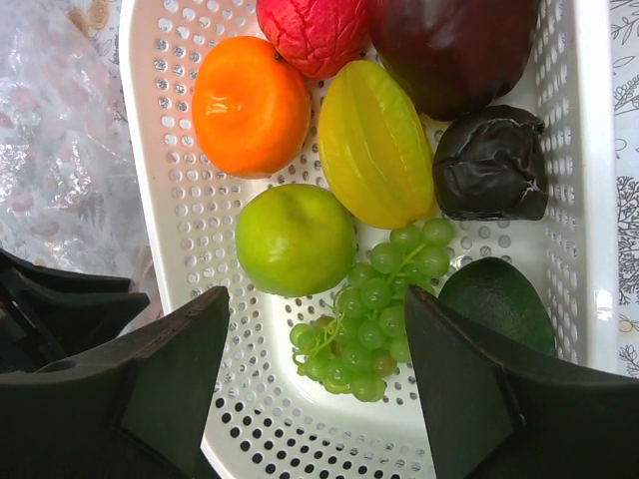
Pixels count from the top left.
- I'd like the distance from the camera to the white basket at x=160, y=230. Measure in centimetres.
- About 25.0 centimetres from the camera.
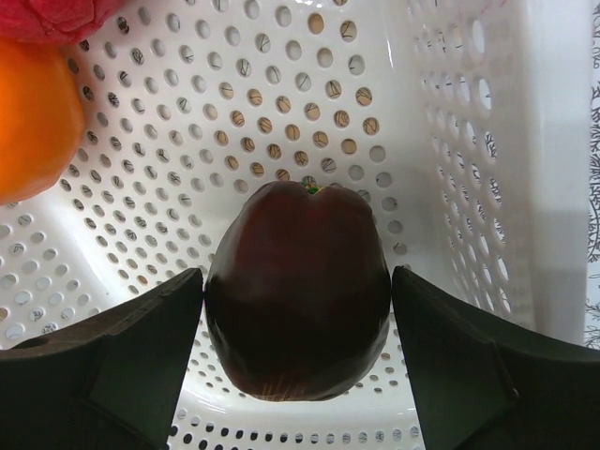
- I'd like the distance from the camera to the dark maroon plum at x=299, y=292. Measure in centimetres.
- About 11.5 centimetres from the camera.
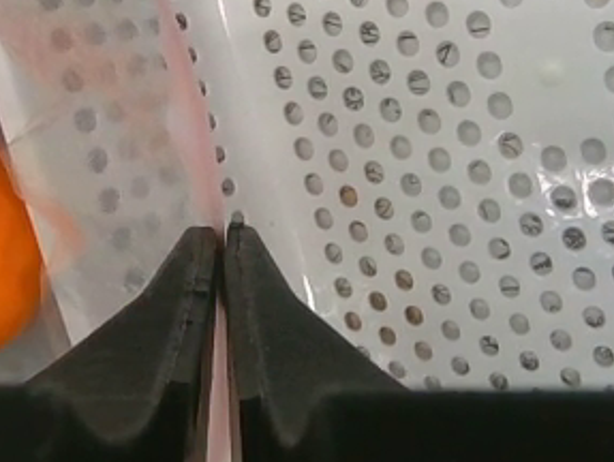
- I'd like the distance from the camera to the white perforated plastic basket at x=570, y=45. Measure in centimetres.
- About 23.1 centimetres from the camera.
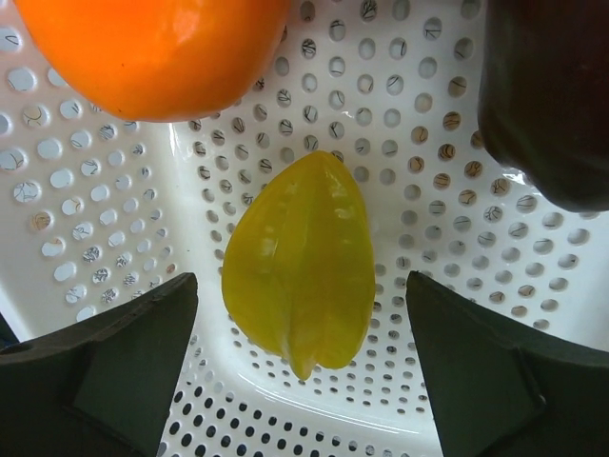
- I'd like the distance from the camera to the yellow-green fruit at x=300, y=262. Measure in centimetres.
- About 12.3 centimetres from the camera.
